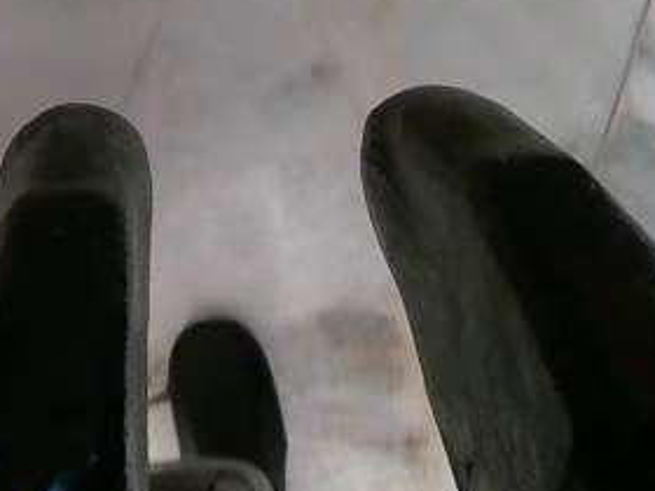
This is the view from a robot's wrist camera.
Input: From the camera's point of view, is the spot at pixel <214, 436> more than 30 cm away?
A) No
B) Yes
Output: B
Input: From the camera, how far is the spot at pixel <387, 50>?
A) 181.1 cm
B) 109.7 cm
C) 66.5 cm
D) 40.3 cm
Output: C
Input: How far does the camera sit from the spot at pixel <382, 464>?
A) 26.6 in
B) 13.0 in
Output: A
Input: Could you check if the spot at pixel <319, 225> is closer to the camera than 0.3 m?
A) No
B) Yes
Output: A
